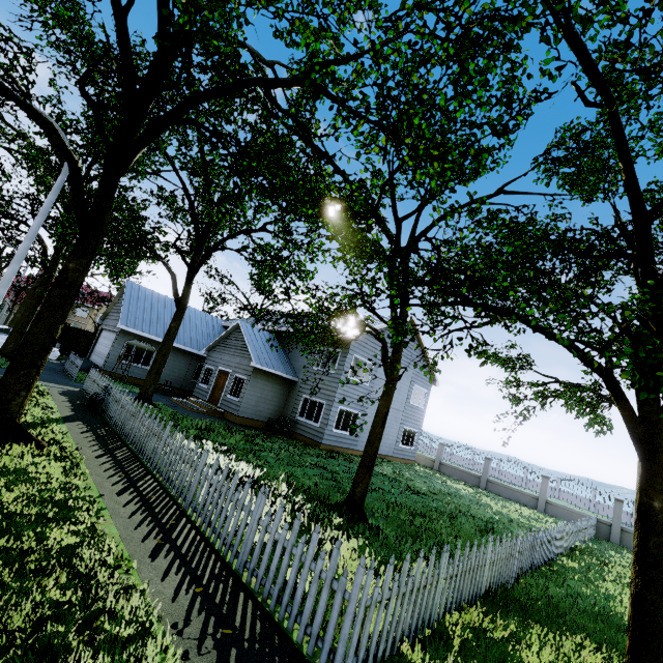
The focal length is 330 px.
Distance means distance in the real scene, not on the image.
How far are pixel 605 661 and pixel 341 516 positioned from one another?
5.07m

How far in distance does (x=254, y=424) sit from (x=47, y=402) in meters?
9.95

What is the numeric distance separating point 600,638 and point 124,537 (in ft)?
27.8

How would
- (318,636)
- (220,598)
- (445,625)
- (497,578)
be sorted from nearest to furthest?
1. (318,636)
2. (220,598)
3. (445,625)
4. (497,578)

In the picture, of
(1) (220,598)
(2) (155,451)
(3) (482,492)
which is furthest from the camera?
(3) (482,492)

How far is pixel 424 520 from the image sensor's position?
9695mm

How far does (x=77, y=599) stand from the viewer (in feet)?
10.9

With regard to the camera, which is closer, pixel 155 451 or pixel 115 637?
pixel 115 637

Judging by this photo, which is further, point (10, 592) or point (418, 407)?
point (418, 407)

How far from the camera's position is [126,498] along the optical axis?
588cm

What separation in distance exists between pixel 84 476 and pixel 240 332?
1504 cm

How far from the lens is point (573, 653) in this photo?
4.91 m

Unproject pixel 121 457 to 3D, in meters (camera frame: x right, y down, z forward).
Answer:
(-4.99, 2.99, 7.89)

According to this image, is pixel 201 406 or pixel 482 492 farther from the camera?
pixel 482 492

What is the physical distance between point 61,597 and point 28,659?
82 cm

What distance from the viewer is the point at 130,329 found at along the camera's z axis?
21.0m

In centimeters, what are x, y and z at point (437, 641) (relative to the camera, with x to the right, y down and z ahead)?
(145, 423, 452)

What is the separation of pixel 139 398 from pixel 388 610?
1422 centimetres

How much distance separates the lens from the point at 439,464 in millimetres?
24328

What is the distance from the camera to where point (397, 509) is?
9.59 metres

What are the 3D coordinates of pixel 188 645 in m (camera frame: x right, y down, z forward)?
(-1.42, 3.12, 3.29)

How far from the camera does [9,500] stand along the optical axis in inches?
188

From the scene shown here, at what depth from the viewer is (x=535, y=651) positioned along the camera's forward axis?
15.6ft
